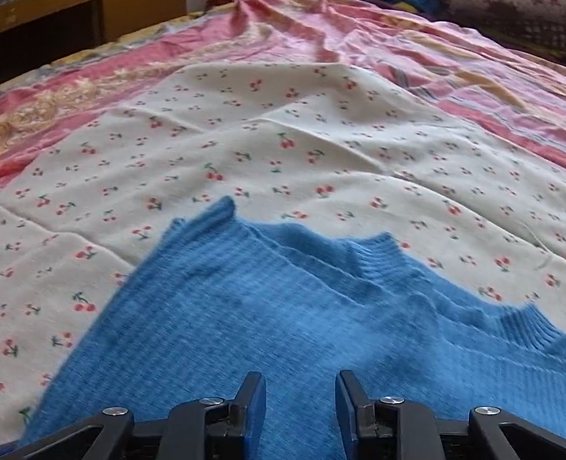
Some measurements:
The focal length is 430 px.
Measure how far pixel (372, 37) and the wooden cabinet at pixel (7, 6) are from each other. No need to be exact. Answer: Approx. 880mm.
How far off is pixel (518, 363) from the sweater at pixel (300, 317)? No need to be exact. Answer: Approx. 139mm.
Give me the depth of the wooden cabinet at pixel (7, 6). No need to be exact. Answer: Approx. 828mm.
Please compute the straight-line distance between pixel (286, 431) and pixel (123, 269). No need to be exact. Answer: Approx. 171mm.
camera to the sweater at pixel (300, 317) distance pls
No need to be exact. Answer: Approx. 235mm.
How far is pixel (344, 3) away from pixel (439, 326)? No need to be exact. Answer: Approx. 1124mm.
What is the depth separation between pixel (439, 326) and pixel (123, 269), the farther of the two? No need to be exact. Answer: Approx. 42mm.
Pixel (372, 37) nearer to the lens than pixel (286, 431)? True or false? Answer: False.
